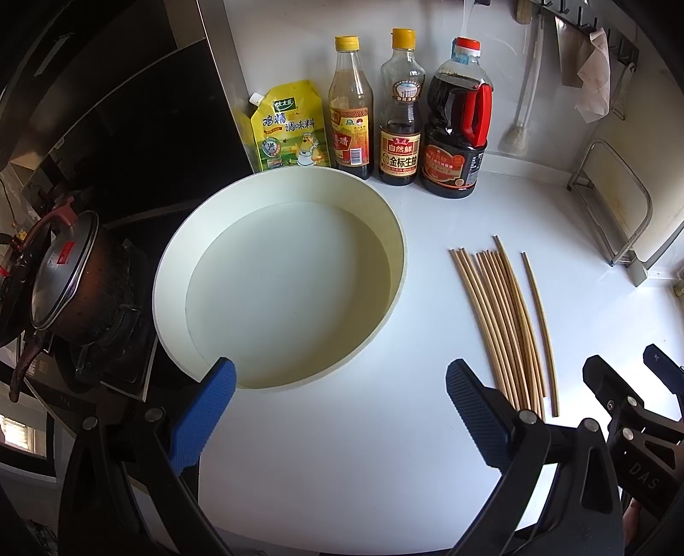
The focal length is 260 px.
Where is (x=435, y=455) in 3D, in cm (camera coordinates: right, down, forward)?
(9.6, 17.1, 21.3)

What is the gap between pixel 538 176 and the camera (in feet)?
1.33

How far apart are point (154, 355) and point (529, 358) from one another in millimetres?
486

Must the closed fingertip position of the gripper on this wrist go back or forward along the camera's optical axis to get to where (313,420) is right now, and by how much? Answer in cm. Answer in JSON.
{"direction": "forward", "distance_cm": 11.1}

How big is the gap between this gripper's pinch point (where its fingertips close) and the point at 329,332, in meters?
0.14

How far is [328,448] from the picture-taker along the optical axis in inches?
8.89

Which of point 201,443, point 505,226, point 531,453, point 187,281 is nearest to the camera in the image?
point 531,453

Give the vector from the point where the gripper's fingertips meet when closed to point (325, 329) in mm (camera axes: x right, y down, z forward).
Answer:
(-16, 10, 141)

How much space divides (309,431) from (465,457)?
0.17 meters

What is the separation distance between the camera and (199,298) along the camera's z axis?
0.993 feet

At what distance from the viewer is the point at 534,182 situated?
40.9 cm

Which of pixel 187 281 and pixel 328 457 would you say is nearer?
pixel 328 457

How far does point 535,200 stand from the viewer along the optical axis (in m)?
0.38

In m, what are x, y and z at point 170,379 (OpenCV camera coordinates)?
(-0.224, 0.122, 0.275)

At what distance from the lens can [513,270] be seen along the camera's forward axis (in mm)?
304

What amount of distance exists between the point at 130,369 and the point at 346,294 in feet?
1.09

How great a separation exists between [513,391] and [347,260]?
0.826ft

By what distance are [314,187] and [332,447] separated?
1.059 ft

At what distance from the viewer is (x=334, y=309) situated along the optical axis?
0.924 ft

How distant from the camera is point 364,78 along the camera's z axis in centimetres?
27.7

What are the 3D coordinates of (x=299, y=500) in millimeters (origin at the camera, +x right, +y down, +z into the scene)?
(-42, 217, 196)

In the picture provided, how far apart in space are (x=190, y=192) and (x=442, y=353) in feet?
1.64

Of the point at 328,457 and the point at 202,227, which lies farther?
the point at 202,227

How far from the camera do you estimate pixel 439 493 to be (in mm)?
189

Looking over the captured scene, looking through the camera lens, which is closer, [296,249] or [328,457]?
[328,457]

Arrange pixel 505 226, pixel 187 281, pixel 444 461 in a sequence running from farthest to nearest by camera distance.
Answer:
1. pixel 505 226
2. pixel 187 281
3. pixel 444 461

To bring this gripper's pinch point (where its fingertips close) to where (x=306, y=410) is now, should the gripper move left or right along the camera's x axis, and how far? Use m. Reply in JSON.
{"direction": "left", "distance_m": 0.036}
